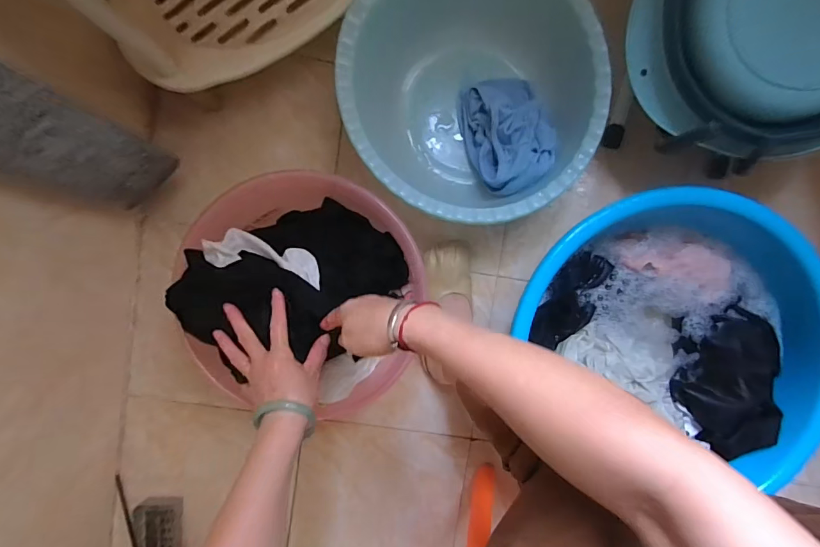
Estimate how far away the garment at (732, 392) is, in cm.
65.6
